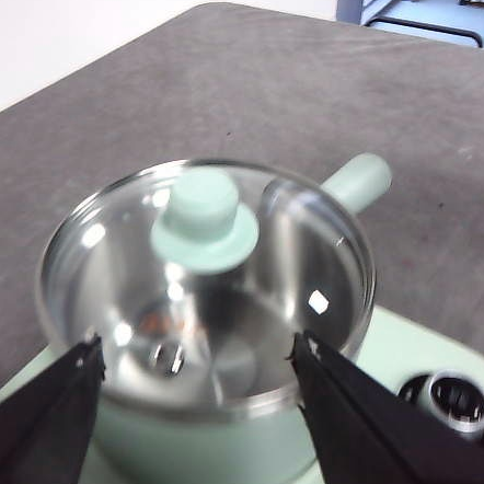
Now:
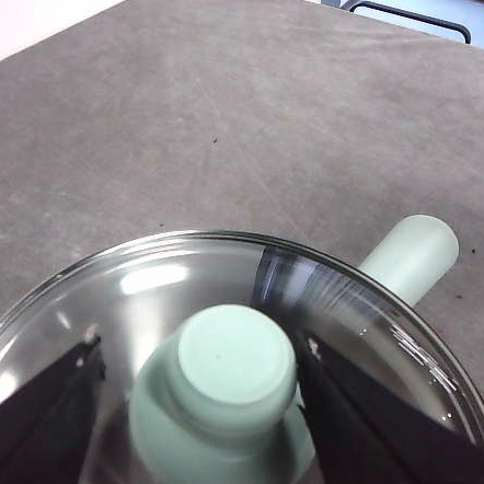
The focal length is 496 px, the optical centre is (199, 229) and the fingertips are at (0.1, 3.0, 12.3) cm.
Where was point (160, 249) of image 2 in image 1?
[174, 175]
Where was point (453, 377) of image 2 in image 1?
[353, 230]
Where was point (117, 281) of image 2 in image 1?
[147, 194]
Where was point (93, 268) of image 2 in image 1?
[133, 186]
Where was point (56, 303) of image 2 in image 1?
[113, 204]
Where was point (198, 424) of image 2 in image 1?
[186, 224]
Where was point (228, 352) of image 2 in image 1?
[201, 184]
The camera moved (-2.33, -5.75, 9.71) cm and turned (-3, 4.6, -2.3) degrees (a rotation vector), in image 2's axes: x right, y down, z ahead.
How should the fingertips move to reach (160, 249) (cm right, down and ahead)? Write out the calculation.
Match in image 1: (174, 175)
Lens distortion: small
Corrected for the turn = (174, 175) rotated by (3, -4.6, 2.3) degrees = (136, 146)
Shift in y = 146 - 249 = -103 px
Pixels from centre = 146 - 229 = -83 px
Depth = (focal length × move down - pixels from centre × move ahead) / shift = (496 × (-5.75) - (-83) × 9.71) / (-103) = (-2852 - (-805.93)) / (-103) = -2046.07 / (-103) = 19.9 cm
Right of the camera = (x - centre x) × depth / focal length = (160 - 199) × 19.9 / 496 = -1.6 cm
Down from the camera = (y - centre y) × depth / focal length = (249 - 229) × 19.9 / 496 = 0.8 cm
Offset = (right, down, depth) - fingertips = (-1.6, 0.8, 19.9) - (0.1, 3.0, 12.3) = (-1.7, -2.2, 7.6) cm
Would the fingertips close on that exact spot? no
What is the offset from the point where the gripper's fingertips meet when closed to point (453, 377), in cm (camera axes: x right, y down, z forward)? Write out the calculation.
Match in image 1: (353, 230)
Lens distortion: small
Corrected for the turn = (353, 230) rotated by (3, -4.6, 2.3) degrees = (311, 210)
Shift in y = 210 - 377 = -167 px
Pixels from centre = 210 - 229 = -19 px
Depth = (focal length × move down - pixels from centre × move ahead) / shift = (496 × (-5.75) - (-19) × 9.71) / (-167) = (-2852 - (-184.49)) / (-167) = -2667.51 / (-167) = 16.0 cm
Right of the camera = (x - centre x) × depth / focal length = (453 - 199) × 16.0 / 496 = 8.2 cm
Down from the camera = (y - centre y) × depth / focal length = (377 - 229) × 16.0 / 496 = 4.8 cm
Offset = (right, down, depth) - fingertips = (8.2, 4.8, 16.0) - (0.1, 3.0, 12.3) = (8.1, 1.8, 3.7) cm
Would the fingertips close on that exact spot? no
